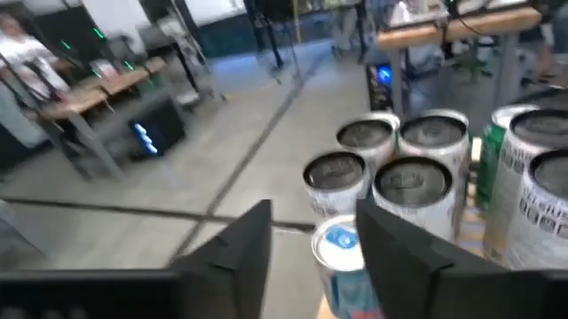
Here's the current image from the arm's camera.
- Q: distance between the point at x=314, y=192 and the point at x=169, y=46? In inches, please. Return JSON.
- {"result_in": 136.2}
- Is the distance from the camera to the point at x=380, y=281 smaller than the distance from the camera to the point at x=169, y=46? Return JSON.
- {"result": true}
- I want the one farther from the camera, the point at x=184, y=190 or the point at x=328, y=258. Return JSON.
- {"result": "point at x=184, y=190"}
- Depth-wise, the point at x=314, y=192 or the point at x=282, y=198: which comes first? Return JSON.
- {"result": "point at x=314, y=192"}
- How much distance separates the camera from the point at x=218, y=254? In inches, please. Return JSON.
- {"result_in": 2.5}
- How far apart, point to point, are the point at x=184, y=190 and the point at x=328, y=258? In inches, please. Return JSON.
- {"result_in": 89.4}
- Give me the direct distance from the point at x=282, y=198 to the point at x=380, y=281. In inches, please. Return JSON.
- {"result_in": 70.8}
